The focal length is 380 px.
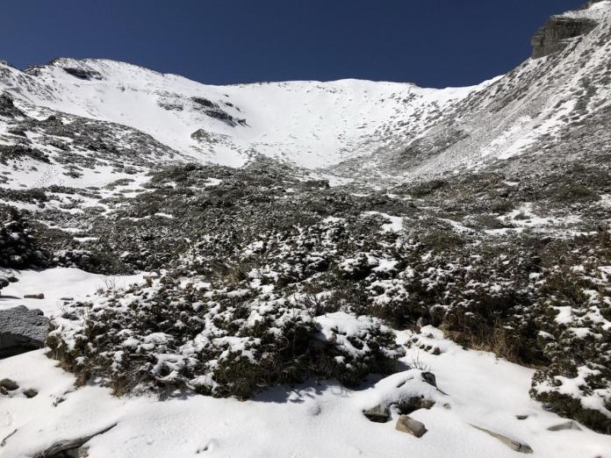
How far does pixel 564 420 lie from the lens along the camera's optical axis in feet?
16.7

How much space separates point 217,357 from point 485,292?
223 inches

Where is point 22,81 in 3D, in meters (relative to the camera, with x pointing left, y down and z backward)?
(47.44, -24.79, -64.38)

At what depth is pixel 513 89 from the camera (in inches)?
2359

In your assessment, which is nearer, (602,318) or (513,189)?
(602,318)

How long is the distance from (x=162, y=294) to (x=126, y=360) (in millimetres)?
1849

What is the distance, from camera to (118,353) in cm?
575

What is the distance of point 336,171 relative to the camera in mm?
52469

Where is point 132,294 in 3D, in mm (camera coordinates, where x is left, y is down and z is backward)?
(3261, 1230, -7227)

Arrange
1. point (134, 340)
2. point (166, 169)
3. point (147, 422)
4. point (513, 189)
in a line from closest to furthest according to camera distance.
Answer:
1. point (147, 422)
2. point (134, 340)
3. point (513, 189)
4. point (166, 169)

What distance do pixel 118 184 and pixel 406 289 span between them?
2792cm

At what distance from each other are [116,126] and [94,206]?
1459 inches

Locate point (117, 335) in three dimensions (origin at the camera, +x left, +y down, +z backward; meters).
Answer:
(3.02, 1.71, -6.15)

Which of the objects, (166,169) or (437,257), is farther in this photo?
(166,169)

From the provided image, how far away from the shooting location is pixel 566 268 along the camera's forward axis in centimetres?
766

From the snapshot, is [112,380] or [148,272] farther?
[148,272]

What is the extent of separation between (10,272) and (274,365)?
10.8m

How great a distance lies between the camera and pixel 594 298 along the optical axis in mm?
6230

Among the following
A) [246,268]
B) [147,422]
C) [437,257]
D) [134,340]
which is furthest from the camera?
[246,268]

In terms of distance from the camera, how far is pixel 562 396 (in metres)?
5.35

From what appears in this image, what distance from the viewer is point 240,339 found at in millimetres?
6082

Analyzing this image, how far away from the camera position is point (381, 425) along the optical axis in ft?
16.8

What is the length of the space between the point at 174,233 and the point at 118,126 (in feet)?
151
